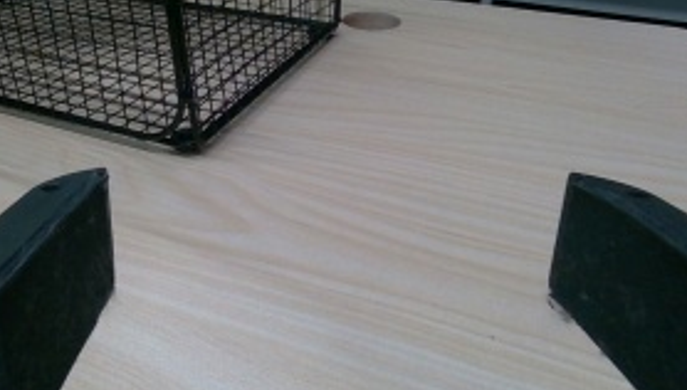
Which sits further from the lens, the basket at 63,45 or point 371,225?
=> The basket at 63,45.
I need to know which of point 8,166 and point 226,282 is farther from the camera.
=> Point 8,166.
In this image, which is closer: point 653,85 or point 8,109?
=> Point 8,109.
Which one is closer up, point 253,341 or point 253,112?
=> Point 253,341.
